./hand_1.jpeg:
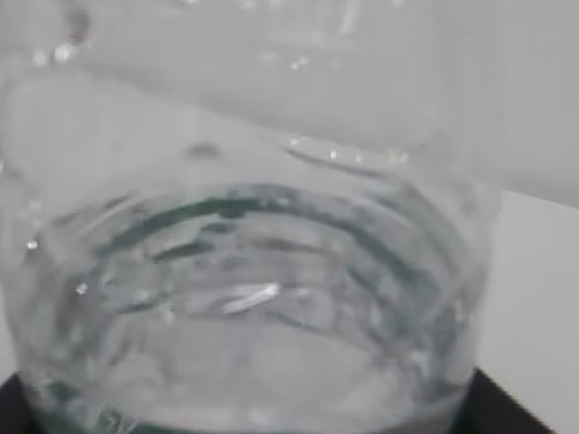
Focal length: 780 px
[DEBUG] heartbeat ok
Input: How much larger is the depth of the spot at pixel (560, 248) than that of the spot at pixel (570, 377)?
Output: 3.4 in
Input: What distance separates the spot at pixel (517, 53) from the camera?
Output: 17.6 in
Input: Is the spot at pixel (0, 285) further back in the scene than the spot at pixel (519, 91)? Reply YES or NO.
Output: NO
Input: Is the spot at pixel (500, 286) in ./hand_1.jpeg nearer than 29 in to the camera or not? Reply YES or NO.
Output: YES
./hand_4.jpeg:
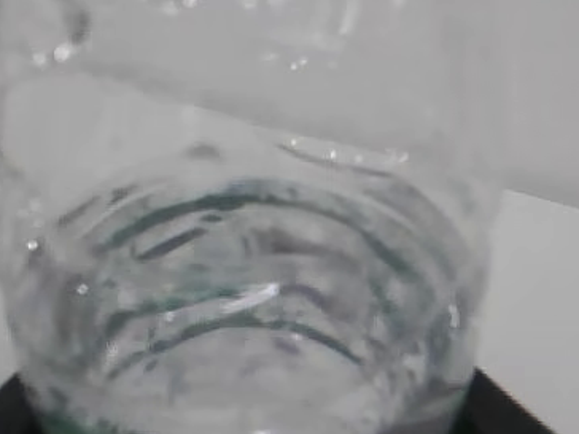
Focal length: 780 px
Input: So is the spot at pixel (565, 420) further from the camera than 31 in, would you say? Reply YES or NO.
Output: NO
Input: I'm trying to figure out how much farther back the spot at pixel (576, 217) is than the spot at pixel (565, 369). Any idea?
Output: 4.2 in
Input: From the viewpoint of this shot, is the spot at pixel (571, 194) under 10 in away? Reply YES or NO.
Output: NO
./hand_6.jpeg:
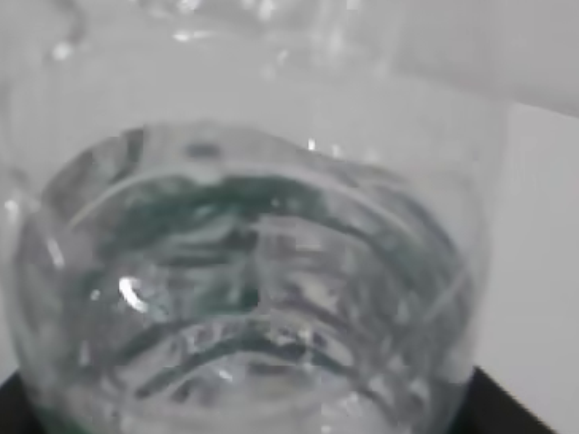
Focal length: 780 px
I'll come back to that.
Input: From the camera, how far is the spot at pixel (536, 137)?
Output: 18.9 in
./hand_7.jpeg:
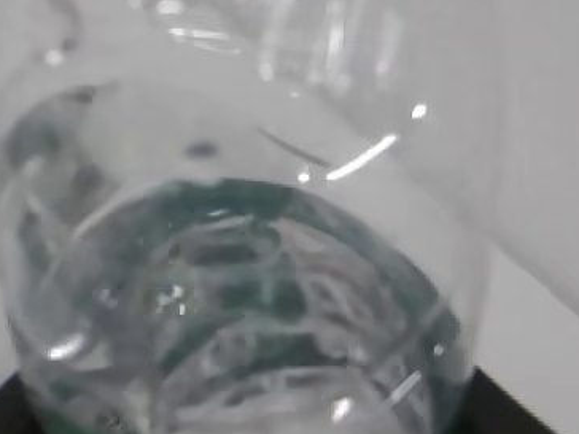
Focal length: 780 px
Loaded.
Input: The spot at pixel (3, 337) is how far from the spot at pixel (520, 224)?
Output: 13.5 in
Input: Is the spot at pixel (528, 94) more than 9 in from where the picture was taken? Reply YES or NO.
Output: YES
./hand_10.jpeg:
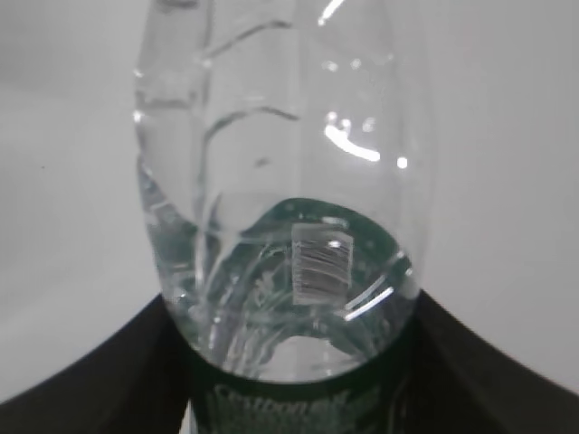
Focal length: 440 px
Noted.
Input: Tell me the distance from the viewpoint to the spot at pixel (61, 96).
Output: 10.3 in
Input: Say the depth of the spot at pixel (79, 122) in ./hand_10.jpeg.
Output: 11.0 in
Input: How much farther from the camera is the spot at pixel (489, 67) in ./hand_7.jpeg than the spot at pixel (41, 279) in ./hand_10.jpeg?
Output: 7.7 in
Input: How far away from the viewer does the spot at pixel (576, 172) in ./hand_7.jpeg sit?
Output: 18.8 in
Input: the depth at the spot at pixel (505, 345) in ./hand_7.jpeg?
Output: 18.3 in
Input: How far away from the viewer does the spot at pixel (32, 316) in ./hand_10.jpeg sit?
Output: 10.2 in
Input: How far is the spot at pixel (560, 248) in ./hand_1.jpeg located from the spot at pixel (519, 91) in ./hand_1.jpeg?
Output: 3.7 in
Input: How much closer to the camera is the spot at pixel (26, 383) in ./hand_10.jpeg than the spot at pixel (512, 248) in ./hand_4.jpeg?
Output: 6.8 in
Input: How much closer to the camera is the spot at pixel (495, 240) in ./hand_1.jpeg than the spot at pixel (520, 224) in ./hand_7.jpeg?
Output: 2.8 in
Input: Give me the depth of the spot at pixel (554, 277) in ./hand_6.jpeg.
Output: 15.5 in
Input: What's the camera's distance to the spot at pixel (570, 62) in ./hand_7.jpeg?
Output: 17.6 in
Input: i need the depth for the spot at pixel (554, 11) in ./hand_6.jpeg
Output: 17.9 in
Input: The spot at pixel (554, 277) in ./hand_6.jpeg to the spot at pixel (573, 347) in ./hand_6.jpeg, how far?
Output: 1.8 in
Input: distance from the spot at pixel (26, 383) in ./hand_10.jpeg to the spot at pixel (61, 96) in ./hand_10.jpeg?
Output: 6.7 in
